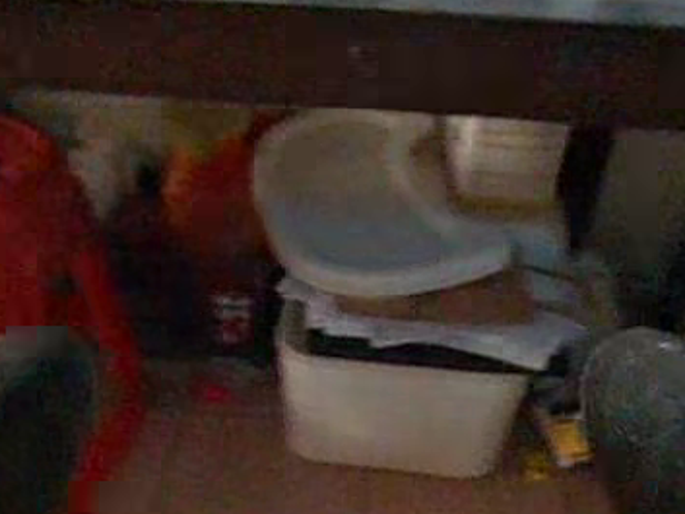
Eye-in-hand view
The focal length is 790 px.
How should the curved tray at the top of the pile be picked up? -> Grip it by its raised rim and lift it slowly so the loose things beneath it don't slide off.
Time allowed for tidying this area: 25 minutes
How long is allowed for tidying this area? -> 25 minutes are allowed for tidying this area.
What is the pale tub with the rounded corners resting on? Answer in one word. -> Floor
The white bin at [412, 385] — depth? Round it. -> The depth of the white bin at [412, 385] is 0.92m.
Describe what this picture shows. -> It is a dim, blurry view of a cluttered space under a dark ledge, with a pale tub piled with things on the floor and something bright red at the left.
